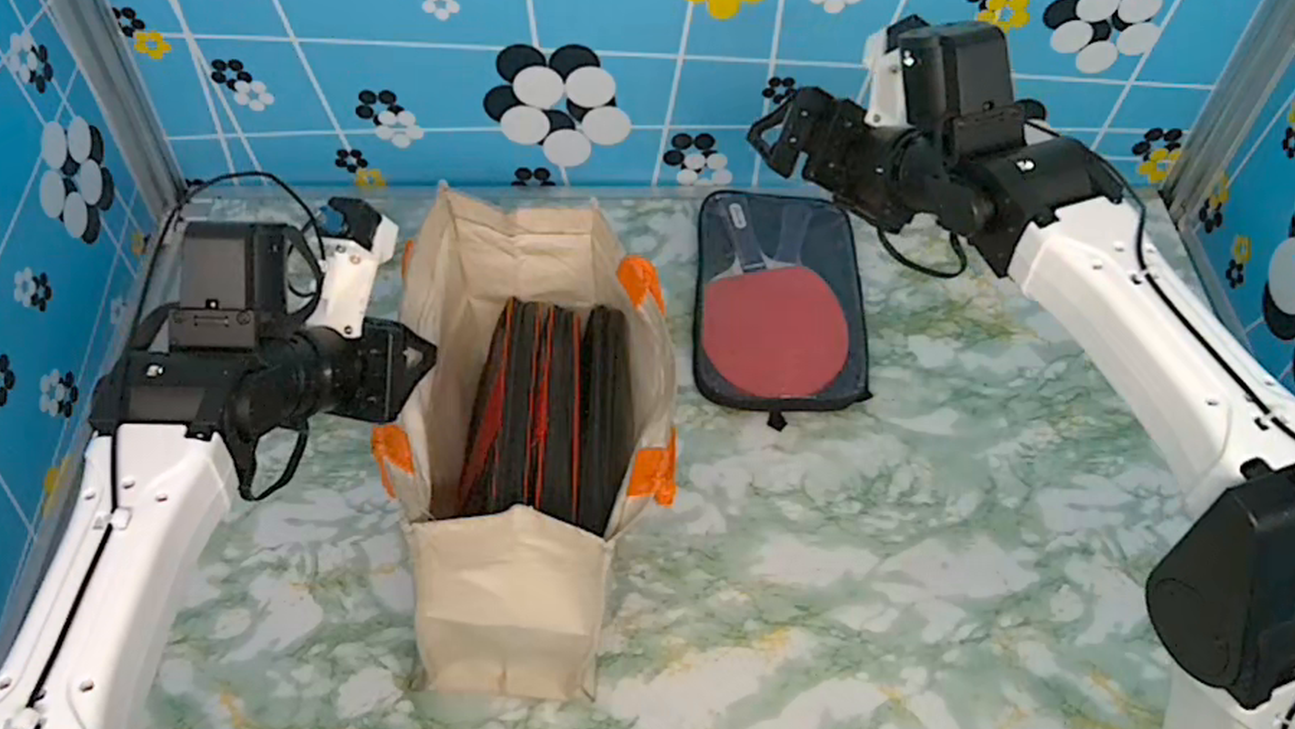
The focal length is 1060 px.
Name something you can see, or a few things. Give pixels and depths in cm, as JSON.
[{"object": "ping pong set case three", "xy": [555, 332], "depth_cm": 90.1}, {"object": "ping pong set case one", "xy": [778, 327], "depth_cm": 108.0}]
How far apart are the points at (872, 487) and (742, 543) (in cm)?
13.7
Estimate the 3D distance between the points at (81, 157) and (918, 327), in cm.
88.6
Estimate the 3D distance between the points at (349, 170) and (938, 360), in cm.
70.1
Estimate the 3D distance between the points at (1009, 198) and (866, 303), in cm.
50.8
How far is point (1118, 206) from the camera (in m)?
0.604
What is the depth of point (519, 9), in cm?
108.7
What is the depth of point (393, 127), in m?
1.209
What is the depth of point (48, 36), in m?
1.029
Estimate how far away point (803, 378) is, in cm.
104.5
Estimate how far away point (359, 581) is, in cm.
93.6
